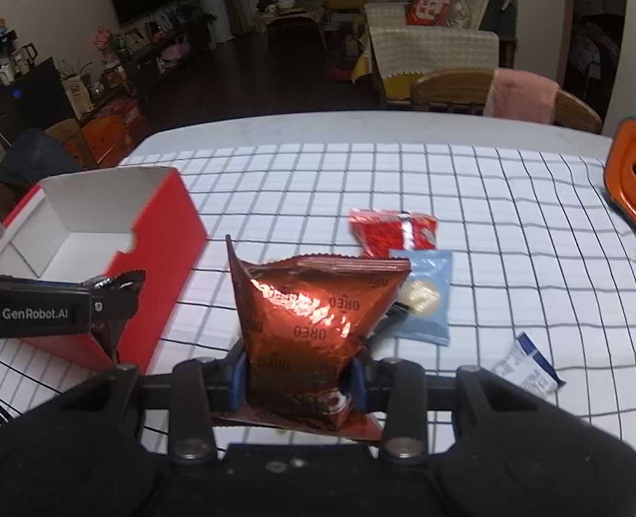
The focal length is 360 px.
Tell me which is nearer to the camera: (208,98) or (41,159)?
(41,159)

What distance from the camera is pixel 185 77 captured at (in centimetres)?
317.3

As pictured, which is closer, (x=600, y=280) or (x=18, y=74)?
(x=600, y=280)

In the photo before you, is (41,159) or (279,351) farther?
(41,159)

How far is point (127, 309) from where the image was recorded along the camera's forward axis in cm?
18.1

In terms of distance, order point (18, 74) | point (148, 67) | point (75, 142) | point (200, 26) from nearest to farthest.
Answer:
point (75, 142)
point (18, 74)
point (148, 67)
point (200, 26)

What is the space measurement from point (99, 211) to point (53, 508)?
0.498 metres

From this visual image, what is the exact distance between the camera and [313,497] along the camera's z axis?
4.5 centimetres

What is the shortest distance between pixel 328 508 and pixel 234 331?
0.314m

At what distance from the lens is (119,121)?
6.264ft

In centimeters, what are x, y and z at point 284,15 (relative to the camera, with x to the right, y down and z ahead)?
(-27.6, -223.1, 275.6)

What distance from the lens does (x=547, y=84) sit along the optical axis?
0.600 m

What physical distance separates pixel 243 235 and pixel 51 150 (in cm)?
81.8

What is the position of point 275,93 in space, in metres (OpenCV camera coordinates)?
(-0.306, -1.234, 2.484)

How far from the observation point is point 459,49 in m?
1.572

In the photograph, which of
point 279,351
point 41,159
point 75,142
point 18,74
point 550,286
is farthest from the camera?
point 18,74

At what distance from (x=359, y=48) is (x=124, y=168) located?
8.638 feet

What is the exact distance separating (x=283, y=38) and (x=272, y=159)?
3.792 metres

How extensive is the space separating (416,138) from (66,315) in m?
0.531

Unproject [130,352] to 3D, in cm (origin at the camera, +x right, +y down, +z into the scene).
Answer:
(-17.4, 8.7, 29.5)

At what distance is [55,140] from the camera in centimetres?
82.0

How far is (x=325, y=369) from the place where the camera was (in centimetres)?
12.0

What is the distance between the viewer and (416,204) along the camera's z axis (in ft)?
1.424
